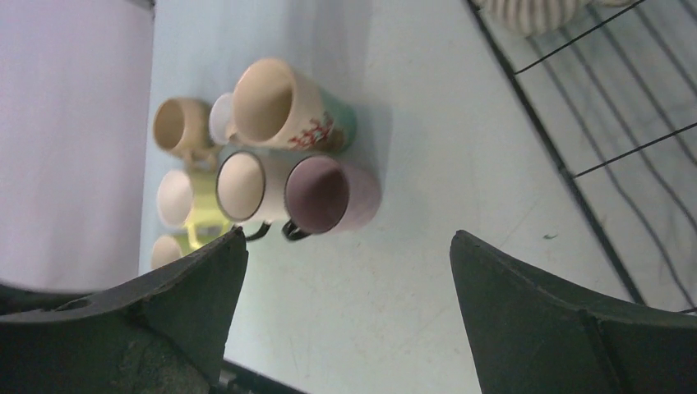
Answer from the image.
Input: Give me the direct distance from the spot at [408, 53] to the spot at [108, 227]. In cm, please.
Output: 71.2 centimetres
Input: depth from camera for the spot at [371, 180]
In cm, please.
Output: 43.1 centimetres
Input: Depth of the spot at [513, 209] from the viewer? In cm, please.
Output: 36.9 centimetres
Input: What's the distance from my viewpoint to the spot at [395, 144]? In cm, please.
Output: 44.2 centimetres
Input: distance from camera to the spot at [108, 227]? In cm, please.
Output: 75.2 centimetres
